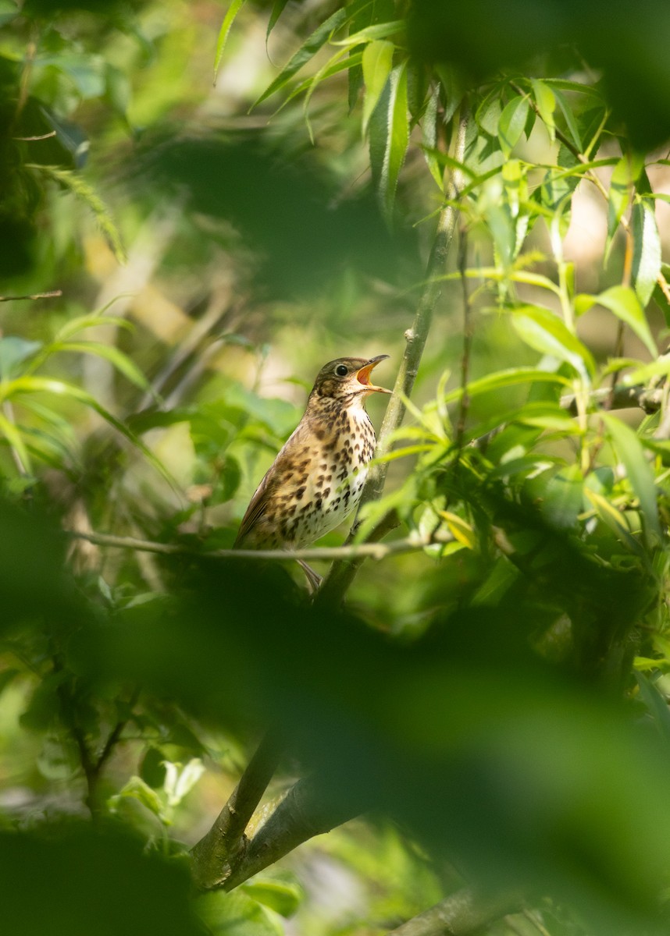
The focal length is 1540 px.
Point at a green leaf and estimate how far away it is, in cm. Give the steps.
Pixel: (390, 139)
Edges: (386, 221), (395, 65)
Apparent span = sqrt((395 - 386)^2 + (221 - 65)^2) = 156 px
Actual span ≈ 10.5 cm
Depth = focal length * actual span / apparent span = 1540 * 10.5 / 156 = 103.7 cm
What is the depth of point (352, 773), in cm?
64.5
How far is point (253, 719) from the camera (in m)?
0.658
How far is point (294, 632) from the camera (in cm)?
66.0
